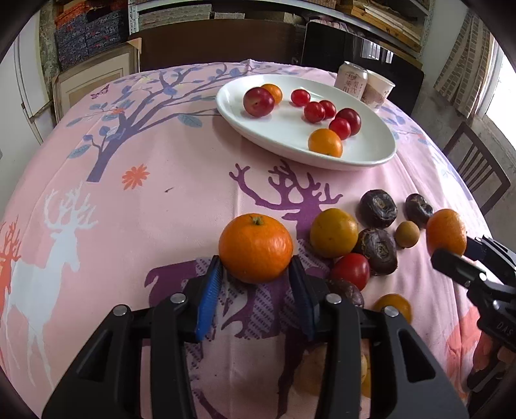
1. Would the orange fruit at [255, 243] be too wide to fit between fingers spread 9 cm apart?
no
2. In the picture, would the paper cup at [379, 88] be moved right or left to get to the orange fruit at [255, 243]?
left
3. Moving the paper cup at [379, 88] so it sits at the orange fruit at [255, 243]: farther from the camera, or closer to the camera?
closer
4. Does the paper cup at [379, 88] have to move farther from or closer to the camera to get to the red tomato at [352, 268]?
closer
5. Does the white plate at [282, 133] lie farther from the camera than the orange fruit at [255, 243], or closer to it?
farther
6. To reach the red tomato at [352, 268], which way would the orange fruit at [255, 243] need to slide across the image, right or left?
right
7. To bring the white plate at [282, 133] to the paper cup at [379, 88], should the robot move it toward the left or the right side of the image?
right
